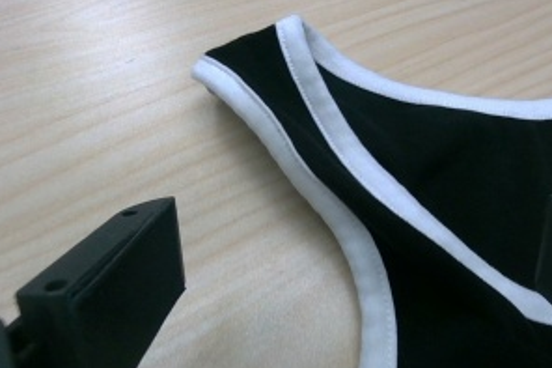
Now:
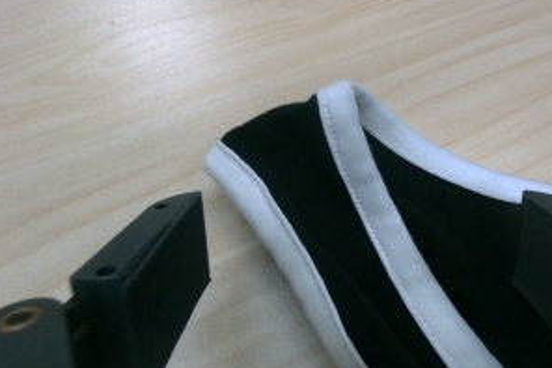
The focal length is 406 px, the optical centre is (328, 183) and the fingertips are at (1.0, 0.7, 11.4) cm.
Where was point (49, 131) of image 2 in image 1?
[59, 64]
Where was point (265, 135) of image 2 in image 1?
[239, 52]
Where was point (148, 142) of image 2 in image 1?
[145, 70]
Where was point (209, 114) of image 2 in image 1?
[192, 51]
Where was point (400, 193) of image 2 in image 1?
[340, 95]
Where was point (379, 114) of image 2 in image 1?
[321, 46]
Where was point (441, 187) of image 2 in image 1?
[371, 97]
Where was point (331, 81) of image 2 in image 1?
[285, 16]
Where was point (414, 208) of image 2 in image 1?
[352, 107]
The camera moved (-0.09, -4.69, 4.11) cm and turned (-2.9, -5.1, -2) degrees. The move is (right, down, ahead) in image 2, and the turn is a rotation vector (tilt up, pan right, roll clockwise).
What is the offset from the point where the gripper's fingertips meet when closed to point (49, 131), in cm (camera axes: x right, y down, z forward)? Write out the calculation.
Same point in image 1: (59, 64)
Lens distortion: small
Corrected for the turn = (59, 64) rotated by (2.9, 5.1, 2) degrees = (109, 40)
Shift in y = 40 - 131 = -91 px
Pixels from centre = 40 - 183 = -143 px
Depth = (focal length × move down - pixels from centre × move ahead) / shift = (406 × (-4.69) - (-143) × 4.11) / (-91) = (-1904.14 - (-587.73)) / (-91) = -1316.41 / (-91) = 14.5 cm
Right of the camera = (x - centre x) × depth / focal length = (49 - 328) × 14.5 / 406 = -10.0 cm
Down from the camera = (y - centre y) × depth / focal length = (131 - 183) × 14.5 / 406 = -1.9 cm
Offset = (right, down, depth) - fingertips = (-10.0, -1.9, 14.5) - (1.0, 0.7, 11.4) = (-11.0, -2.6, 3.1) cm
Would closing now pinch that exact spot? no
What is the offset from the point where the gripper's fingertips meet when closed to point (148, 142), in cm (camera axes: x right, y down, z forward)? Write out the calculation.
Same point in image 1: (145, 70)
Lens distortion: small
Corrected for the turn = (145, 70) rotated by (2.9, 5.1, 2) degrees = (189, 46)
Shift in y = 46 - 142 = -96 px
Pixels from centre = 46 - 183 = -137 px
Depth = (focal length × move down - pixels from centre × move ahead) / shift = (406 × (-4.69) - (-137) × 4.11) / (-96) = (-1904.14 - (-563.07)) / (-96) = -1341.07 / (-96) = 14.0 cm
Right of the camera = (x - centre x) × depth / focal length = (148 - 328) × 14.0 / 406 = -6.2 cm
Down from the camera = (y - centre y) × depth / focal length = (142 - 183) × 14.0 / 406 = -1.4 cm
Offset = (right, down, depth) - fingertips = (-6.2, -1.4, 14.0) - (1.0, 0.7, 11.4) = (-7.2, -2.1, 2.6) cm
Would closing now pinch that exact spot? no
